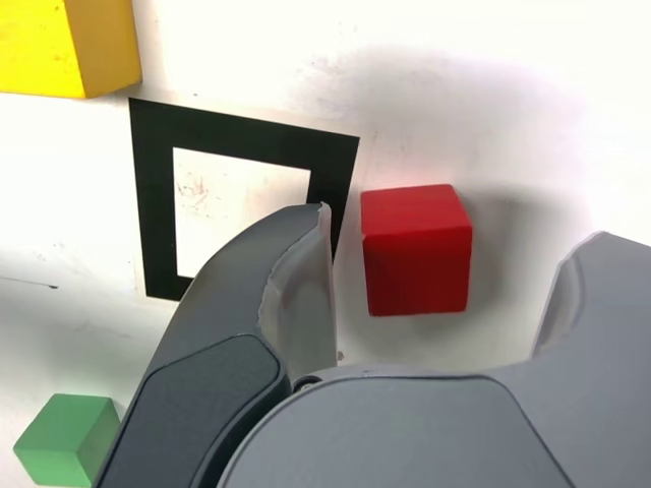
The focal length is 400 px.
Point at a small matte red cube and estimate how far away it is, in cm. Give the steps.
Pixel: (417, 229)
Opposite edges: (364, 253), (471, 247)
Apparent span = √((471 - 364)² + (253 - 247)²) = 107 px
True span ≈ 3.6 cm
Distance = focal length × true span / apparent span = 400 × 3.6 / 107 = 13.5 cm
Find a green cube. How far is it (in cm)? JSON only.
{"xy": [62, 449], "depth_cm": 23.5}
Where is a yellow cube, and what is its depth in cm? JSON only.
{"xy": [64, 48], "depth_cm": 11.7}
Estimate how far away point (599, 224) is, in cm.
17.9
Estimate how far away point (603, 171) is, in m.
0.167
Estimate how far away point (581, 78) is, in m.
0.149
